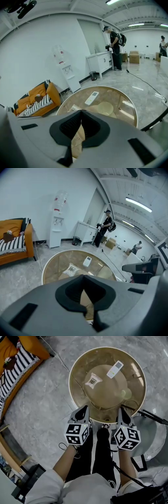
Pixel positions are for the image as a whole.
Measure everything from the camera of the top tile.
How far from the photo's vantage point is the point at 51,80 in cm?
127.3

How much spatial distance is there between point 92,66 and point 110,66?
2.553ft

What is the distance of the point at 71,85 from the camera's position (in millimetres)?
1329

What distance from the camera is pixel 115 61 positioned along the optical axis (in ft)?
5.615

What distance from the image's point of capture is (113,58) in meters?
1.828

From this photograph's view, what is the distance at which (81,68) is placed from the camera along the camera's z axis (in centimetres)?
169.9

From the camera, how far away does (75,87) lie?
1412mm

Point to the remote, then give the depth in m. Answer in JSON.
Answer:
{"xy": [91, 97], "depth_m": 0.400}

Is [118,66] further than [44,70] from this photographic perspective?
Yes

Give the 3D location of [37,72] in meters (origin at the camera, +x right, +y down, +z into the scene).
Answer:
(-1.241, -0.326, 1.018)

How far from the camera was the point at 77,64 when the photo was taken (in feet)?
5.231

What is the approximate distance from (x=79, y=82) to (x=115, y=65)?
5.528ft

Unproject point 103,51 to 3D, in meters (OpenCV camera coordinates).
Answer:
(1.014, -1.735, 2.270)

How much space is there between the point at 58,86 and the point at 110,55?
2.244 meters

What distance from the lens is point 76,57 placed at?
59.13 inches

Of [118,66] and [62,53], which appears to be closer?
[62,53]

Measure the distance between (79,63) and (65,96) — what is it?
118.3cm

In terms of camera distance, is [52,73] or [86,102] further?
[52,73]
